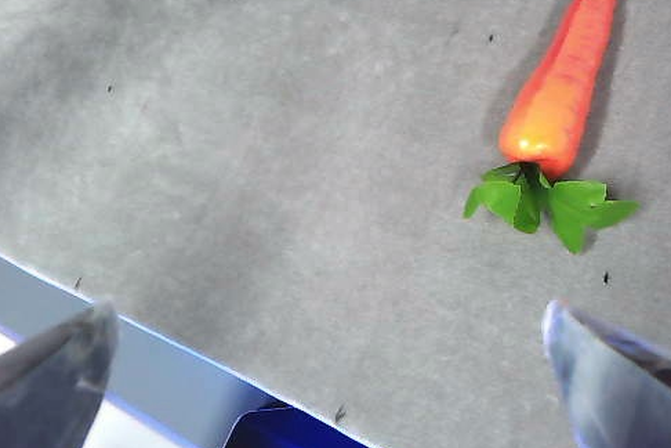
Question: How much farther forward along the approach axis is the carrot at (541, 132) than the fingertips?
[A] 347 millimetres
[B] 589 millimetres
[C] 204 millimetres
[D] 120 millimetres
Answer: [C] 204 millimetres

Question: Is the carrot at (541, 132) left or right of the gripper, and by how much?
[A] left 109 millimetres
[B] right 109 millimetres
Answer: [B] right 109 millimetres

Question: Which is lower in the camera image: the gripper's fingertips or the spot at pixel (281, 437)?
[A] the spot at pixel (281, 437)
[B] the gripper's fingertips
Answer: [A] the spot at pixel (281, 437)

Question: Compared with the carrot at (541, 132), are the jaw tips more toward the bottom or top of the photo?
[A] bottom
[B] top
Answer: [A] bottom

